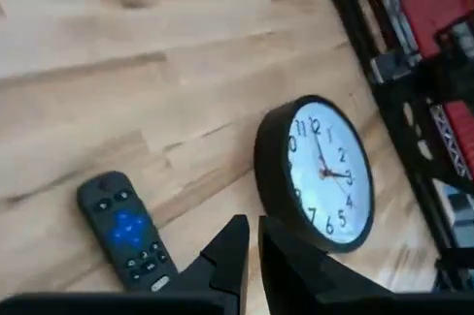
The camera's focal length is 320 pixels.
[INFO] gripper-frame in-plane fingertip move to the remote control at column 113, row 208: 102 millimeters left / 54 millimeters down.
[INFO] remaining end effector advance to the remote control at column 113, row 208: 133 millimeters.
